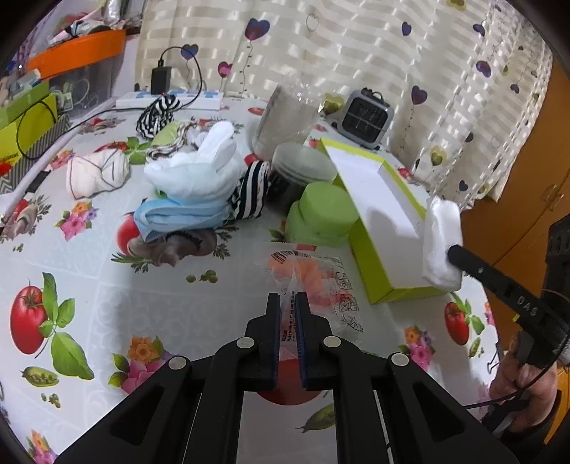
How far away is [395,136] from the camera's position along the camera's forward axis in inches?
24.20

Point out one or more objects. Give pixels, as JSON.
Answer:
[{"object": "clear plastic packet", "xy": [314, 281]}]

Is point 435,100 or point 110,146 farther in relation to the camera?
point 435,100

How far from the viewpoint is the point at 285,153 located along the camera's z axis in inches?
8.34

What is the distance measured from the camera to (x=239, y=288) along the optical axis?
17.3 centimetres

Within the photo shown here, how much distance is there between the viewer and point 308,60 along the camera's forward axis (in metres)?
0.424

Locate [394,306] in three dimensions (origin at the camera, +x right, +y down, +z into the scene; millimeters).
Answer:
(118, 68, 207)

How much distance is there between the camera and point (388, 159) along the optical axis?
1.667ft

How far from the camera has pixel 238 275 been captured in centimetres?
18.1

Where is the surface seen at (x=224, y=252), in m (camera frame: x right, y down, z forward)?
(-0.054, 0.009, 0.191)

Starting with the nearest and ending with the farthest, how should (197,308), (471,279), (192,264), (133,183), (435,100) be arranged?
(197,308) → (192,264) → (133,183) → (471,279) → (435,100)

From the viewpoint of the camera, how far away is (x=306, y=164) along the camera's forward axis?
21.3 cm

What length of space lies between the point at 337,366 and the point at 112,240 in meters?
0.206

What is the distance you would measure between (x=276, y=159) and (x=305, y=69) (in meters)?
0.447

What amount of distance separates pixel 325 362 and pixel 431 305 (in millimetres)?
233

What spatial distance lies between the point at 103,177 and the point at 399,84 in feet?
2.487

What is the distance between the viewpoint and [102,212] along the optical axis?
0.171 metres

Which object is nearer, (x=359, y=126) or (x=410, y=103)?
(x=359, y=126)
